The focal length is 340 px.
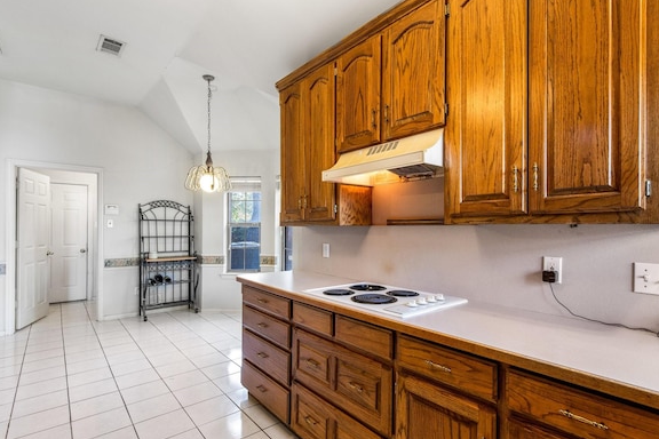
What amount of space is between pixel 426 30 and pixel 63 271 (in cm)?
686

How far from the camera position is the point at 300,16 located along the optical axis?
2.40m

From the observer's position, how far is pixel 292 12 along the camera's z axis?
7.80 feet

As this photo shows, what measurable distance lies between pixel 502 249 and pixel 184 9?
284cm

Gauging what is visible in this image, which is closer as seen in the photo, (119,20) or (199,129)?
(119,20)

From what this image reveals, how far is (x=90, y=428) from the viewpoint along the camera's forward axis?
2269 mm

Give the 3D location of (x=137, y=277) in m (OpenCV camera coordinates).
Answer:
(-2.86, 0.87, 5.17)

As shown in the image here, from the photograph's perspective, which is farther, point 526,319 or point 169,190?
point 169,190

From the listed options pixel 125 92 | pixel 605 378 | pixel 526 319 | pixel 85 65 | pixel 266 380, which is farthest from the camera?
pixel 125 92

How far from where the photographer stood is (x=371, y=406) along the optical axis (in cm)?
154

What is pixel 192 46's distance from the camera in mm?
3188

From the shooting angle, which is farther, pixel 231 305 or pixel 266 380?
pixel 231 305

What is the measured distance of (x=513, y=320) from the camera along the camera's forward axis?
1.40 meters

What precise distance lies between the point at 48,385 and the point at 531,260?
375 cm

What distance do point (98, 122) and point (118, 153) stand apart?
1.50ft

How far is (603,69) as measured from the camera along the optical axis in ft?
3.73

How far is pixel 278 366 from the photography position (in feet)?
7.21

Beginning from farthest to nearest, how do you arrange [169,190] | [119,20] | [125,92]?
[169,190] > [125,92] > [119,20]

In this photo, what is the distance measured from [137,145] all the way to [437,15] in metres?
4.86

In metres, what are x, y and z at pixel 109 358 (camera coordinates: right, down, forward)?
(-2.23, 1.42, 3.50)

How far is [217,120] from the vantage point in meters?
4.92

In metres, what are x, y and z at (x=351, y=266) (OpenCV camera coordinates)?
(0.18, 0.37, 2.64)

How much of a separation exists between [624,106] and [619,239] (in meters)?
0.54
